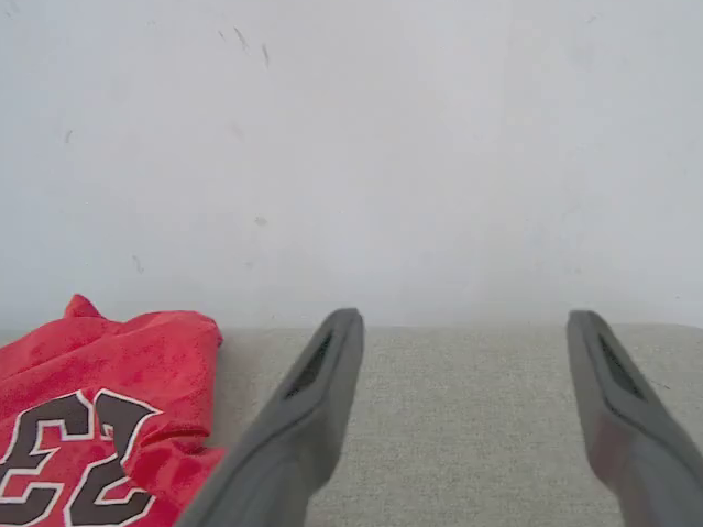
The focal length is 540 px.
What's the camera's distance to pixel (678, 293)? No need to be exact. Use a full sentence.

The z-distance from the camera to pixel (678, 293) is 21in.

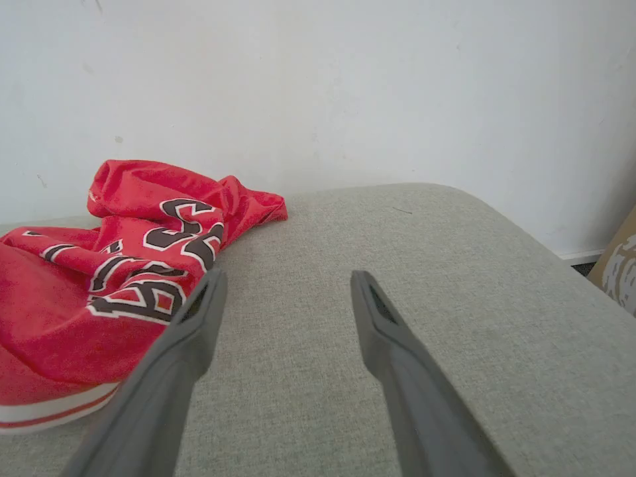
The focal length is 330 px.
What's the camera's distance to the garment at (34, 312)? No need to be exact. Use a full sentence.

The z-distance from the camera to the garment at (34, 312) is 5in.

